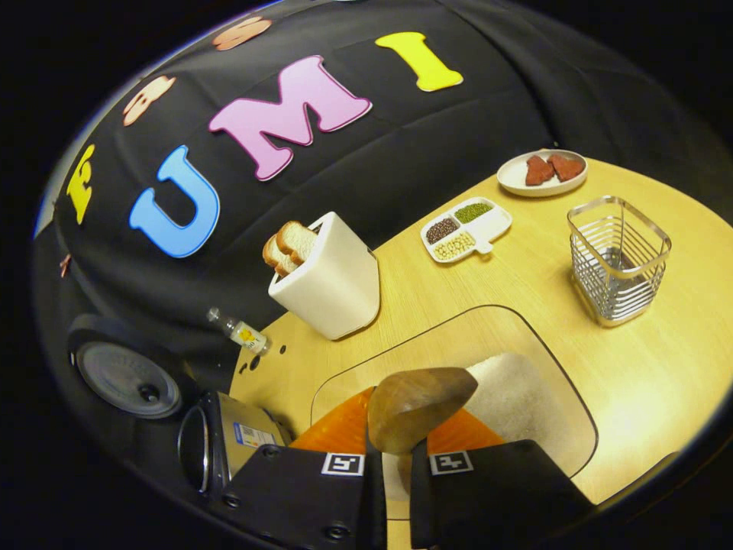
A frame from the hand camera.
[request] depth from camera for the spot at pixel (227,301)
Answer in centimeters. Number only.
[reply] 71.2
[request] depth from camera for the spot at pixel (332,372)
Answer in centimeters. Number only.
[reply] 38.3
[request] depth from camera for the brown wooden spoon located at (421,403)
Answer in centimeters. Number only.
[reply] 7.1
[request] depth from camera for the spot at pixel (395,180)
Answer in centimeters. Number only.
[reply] 60.2
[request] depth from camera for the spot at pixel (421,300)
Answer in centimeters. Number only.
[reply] 37.2
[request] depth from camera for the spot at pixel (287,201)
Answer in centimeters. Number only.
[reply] 59.0
